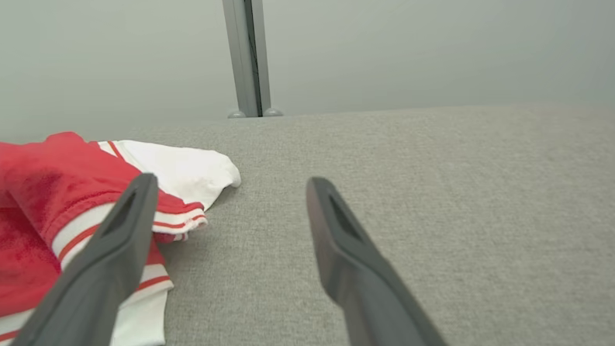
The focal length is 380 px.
What's the distance to the spot at column 243, row 147 from the camera position, in inches? Digits only.
14.0
How far is the spot at column 443, row 254 away from the spot at column 243, row 147, in inches? Digits only.
7.7
Find the distance between the spot at column 241, row 100 and the spot at column 29, row 192. Use inches. Digits only.
23.0
In terms of distance to the camera, which is greater: the spot at column 301, row 172 or the spot at column 443, row 254?
spot at column 301, row 172
Would you say the spot at column 475, row 337 or the spot at column 241, row 100 is farther from the camera?
spot at column 241, row 100
Please report the distance between the lens and the spot at column 29, row 192. Use inches. Digits only.
5.9
depth from camera for the spot at column 241, row 231
Use inches. Digits only.
9.9
